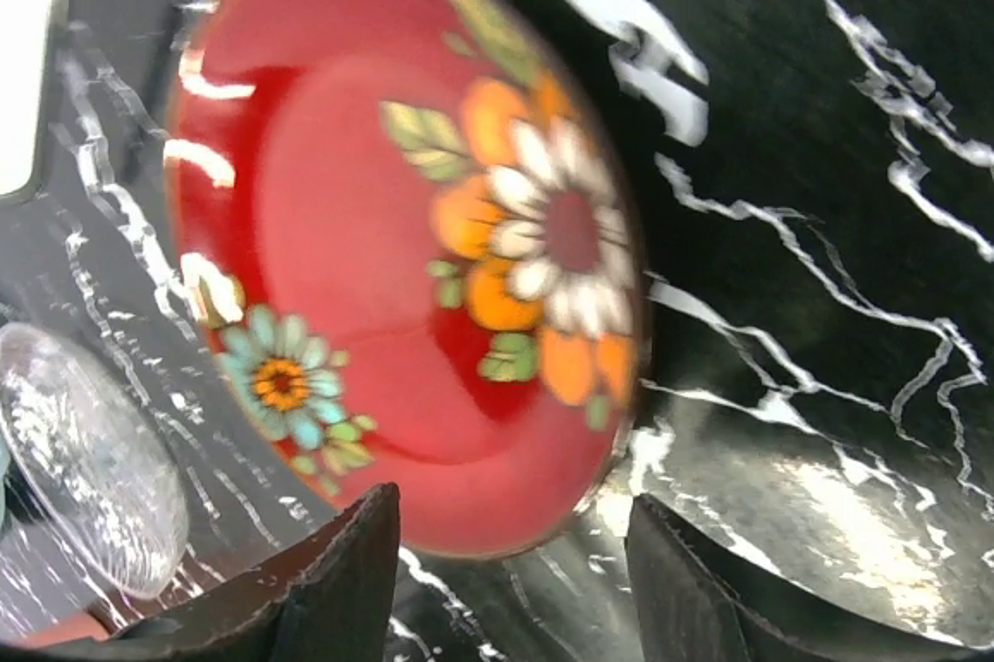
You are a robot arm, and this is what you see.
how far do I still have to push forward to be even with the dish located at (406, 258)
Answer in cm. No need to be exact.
7 cm
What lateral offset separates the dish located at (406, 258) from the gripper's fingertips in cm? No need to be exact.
3 cm left
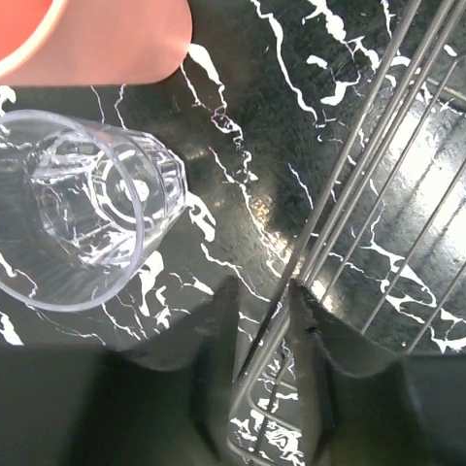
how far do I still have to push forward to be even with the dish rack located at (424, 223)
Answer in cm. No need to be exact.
7 cm
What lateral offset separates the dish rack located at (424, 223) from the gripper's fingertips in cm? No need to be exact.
9 cm right
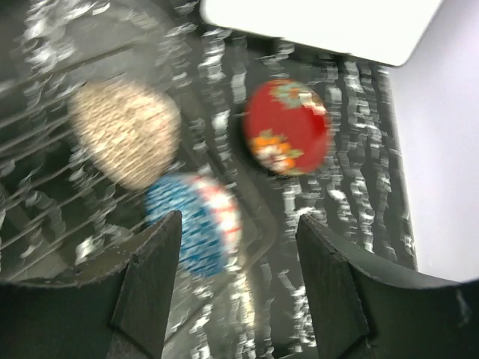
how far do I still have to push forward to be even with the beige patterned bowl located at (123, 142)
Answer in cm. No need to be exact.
15 cm
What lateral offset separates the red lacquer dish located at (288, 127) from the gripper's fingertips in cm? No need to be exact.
8 cm right
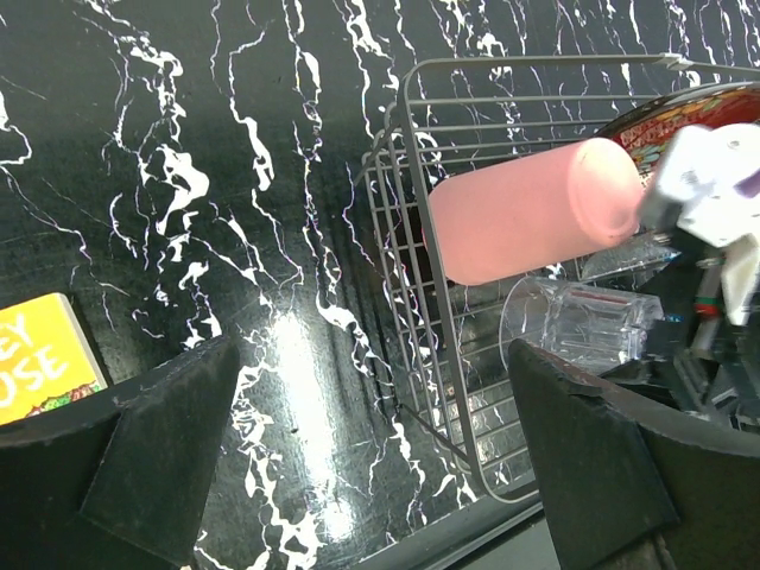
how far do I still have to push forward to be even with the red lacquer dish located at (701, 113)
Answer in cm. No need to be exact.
25 cm
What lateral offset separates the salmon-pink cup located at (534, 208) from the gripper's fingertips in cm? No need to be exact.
9 cm right
